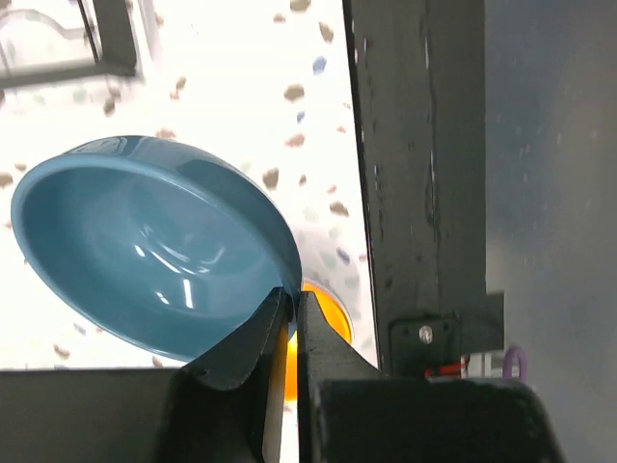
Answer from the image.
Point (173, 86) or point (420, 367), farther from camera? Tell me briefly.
Farther: point (420, 367)
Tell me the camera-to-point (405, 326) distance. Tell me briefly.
It's roughly 0.377 m from the lens.
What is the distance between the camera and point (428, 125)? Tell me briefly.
The camera is 0.331 m from point (428, 125).
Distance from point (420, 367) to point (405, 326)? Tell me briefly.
Approximately 0.051 m.
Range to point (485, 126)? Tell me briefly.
The camera is 0.332 m from point (485, 126).
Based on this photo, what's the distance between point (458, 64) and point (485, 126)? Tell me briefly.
The distance is about 0.059 m.
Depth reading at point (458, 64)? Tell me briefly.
It's 0.319 m away.
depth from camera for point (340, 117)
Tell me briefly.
0.332 m from the camera.
